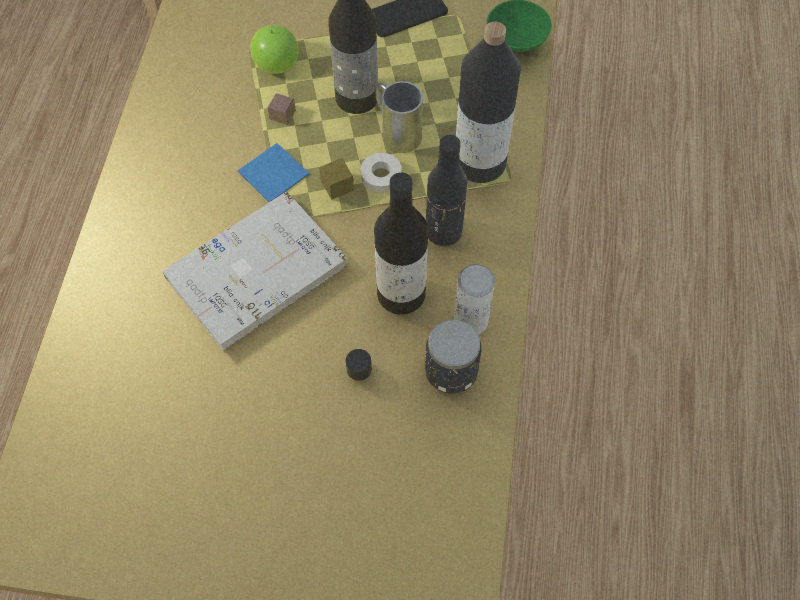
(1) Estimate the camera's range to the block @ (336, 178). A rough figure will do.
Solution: Somewhere near 1.6 metres.
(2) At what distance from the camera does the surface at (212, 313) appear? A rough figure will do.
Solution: 1.5 metres or so.
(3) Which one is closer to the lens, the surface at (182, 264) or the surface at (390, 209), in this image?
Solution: The closer one is the surface at (390, 209).
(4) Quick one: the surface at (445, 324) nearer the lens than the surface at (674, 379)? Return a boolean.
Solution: True
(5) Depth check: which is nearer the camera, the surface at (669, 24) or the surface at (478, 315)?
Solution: The surface at (478, 315), by the look of it.
